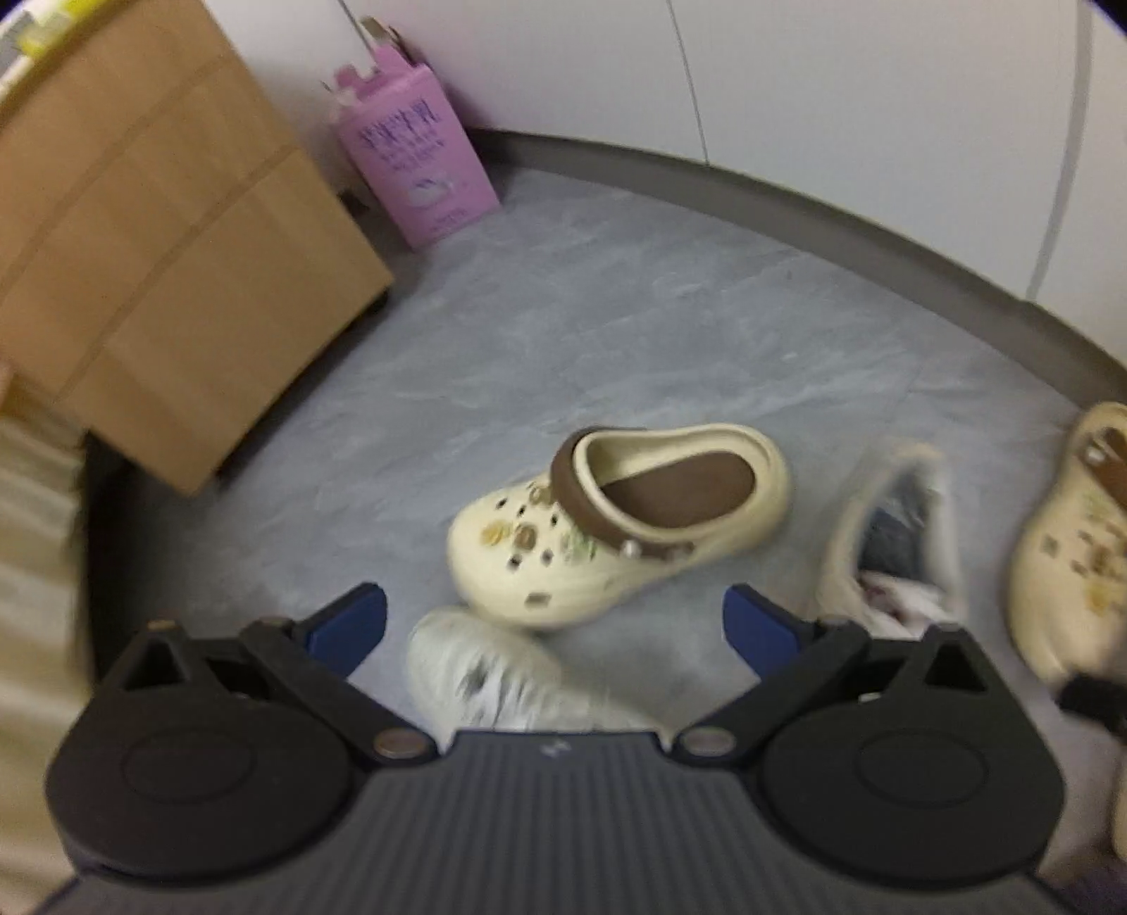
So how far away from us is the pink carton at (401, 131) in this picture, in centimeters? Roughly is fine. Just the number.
57
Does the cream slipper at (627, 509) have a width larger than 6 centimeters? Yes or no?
yes
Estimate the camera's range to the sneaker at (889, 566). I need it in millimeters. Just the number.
237
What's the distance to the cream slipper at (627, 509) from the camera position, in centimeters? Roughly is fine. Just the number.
34
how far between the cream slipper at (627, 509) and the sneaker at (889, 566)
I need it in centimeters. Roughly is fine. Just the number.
17
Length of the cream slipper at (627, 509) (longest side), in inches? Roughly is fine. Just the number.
9
